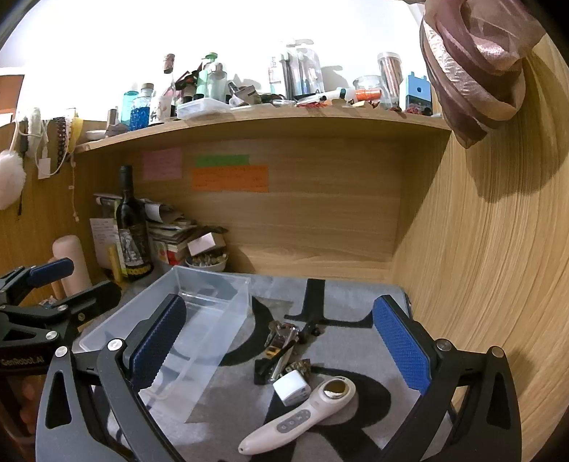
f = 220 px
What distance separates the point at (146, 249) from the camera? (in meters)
Approximately 0.441 meters.
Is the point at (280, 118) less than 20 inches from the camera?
yes
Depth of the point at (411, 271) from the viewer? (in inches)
The point at (411, 271) sits about 15.5 inches away.
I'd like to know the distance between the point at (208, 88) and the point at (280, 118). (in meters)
I get 0.227 meters.
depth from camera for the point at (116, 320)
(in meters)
Maybe 0.241 meters.
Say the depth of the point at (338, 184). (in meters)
0.503 meters from the camera.
